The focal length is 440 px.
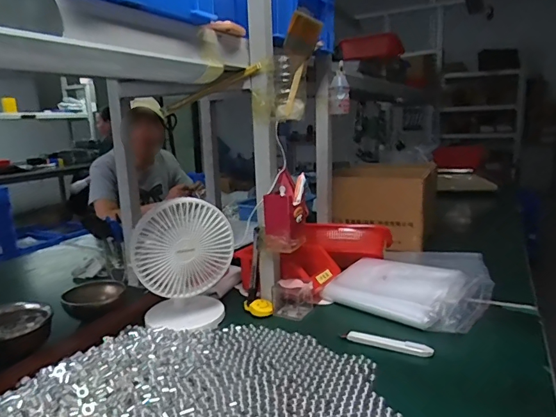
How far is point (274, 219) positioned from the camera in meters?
0.739

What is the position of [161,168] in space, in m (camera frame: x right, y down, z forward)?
(-0.470, -0.161, 1.760)

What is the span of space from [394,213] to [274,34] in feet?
1.735

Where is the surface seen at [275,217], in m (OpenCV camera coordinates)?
(-0.005, 0.015, 0.738)

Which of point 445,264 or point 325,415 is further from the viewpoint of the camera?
point 445,264

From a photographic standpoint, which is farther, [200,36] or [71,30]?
[200,36]

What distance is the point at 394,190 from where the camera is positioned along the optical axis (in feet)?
3.362

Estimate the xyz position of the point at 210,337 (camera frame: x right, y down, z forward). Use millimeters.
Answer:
(-106, 203, 689)

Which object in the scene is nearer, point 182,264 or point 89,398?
point 89,398

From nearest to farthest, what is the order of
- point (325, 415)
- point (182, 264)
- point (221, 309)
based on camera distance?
point (325, 415), point (182, 264), point (221, 309)

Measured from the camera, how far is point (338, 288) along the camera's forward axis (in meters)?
0.815

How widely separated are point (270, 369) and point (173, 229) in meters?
0.261

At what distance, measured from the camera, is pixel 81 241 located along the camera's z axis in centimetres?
130.7

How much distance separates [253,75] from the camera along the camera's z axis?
0.730 m

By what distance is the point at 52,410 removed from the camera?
19.21 inches

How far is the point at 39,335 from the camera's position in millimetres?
658

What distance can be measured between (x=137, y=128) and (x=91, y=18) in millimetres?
1172

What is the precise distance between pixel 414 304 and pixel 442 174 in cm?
116.0

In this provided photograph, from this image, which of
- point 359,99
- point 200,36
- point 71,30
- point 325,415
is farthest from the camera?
point 359,99

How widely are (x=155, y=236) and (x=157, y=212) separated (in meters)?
0.038

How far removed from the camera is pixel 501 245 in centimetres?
133.3

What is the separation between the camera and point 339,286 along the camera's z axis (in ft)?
2.684

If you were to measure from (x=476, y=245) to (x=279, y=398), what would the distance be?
108.2 centimetres
